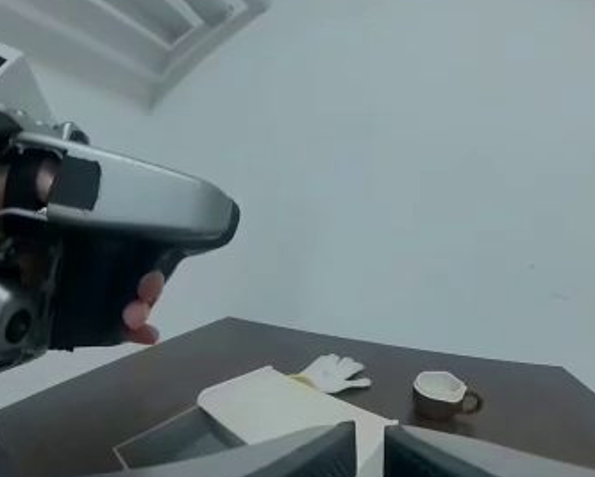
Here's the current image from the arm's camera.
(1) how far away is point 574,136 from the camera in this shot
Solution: ~615 millimeters
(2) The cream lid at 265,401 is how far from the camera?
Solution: ~358 millimeters
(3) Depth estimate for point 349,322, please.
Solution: ~866 millimeters
